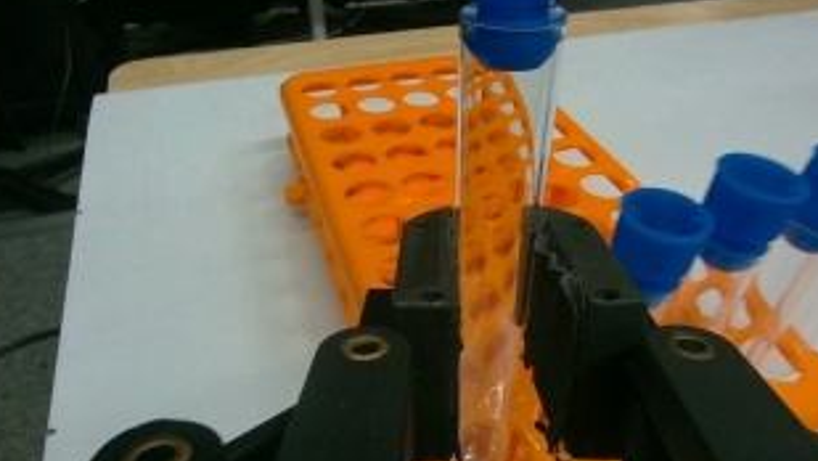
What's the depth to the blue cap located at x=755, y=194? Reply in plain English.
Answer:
Somewhere near 10.3 cm.
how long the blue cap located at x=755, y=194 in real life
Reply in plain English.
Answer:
2.2 cm or so.
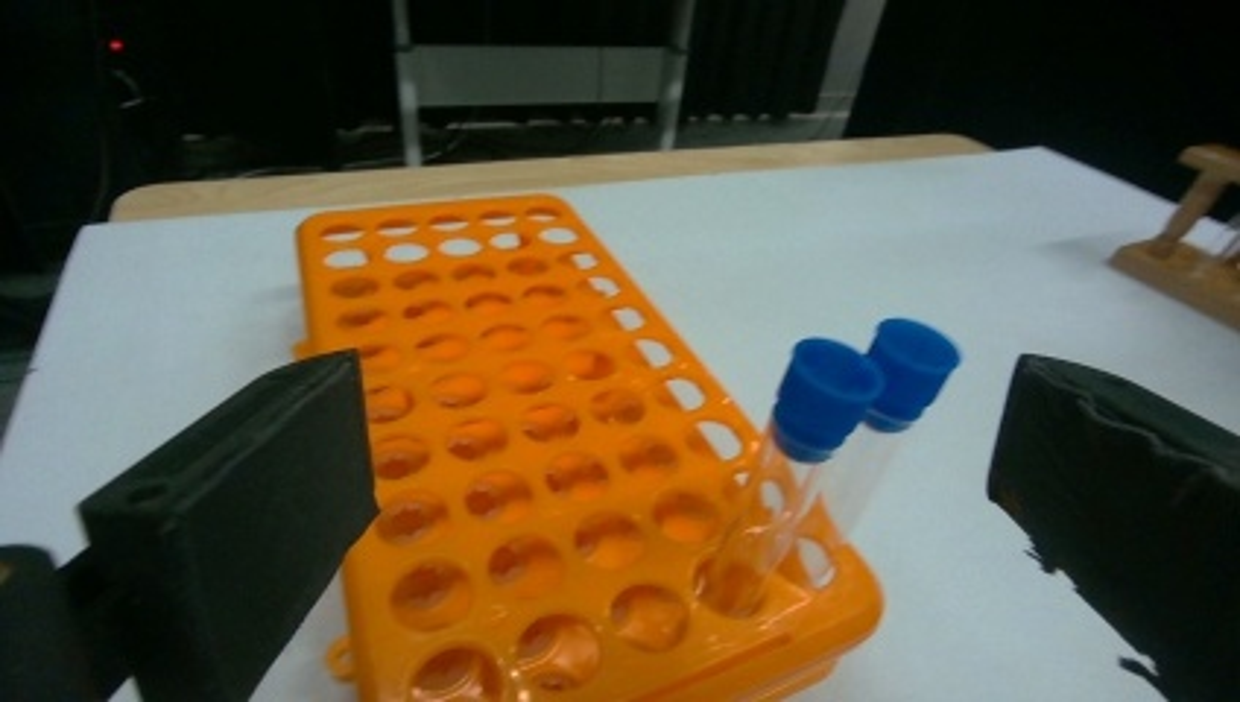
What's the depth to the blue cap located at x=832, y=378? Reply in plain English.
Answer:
Somewhere near 11.1 cm.
